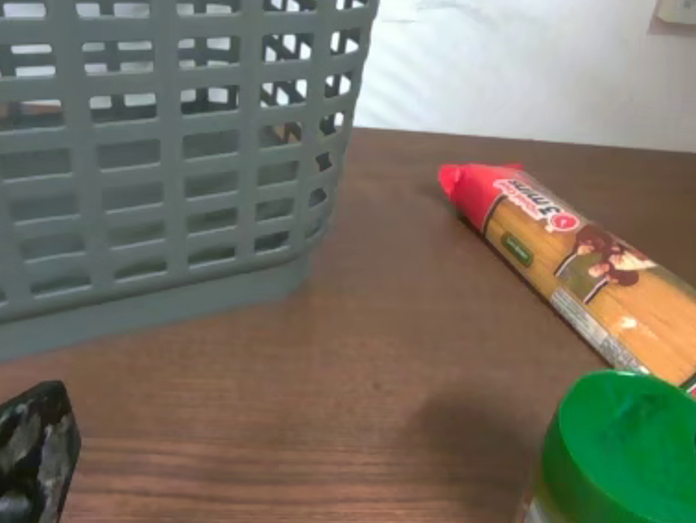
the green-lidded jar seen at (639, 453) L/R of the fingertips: Right.
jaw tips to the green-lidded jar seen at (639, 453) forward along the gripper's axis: 7.5 centimetres.
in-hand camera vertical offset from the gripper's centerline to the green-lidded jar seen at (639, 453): Down by 9.3 centimetres.
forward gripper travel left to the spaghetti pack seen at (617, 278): 24.6 centimetres.
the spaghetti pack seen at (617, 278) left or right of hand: Right.
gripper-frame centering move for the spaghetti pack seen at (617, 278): Right by 13.9 centimetres, then down by 13.2 centimetres.
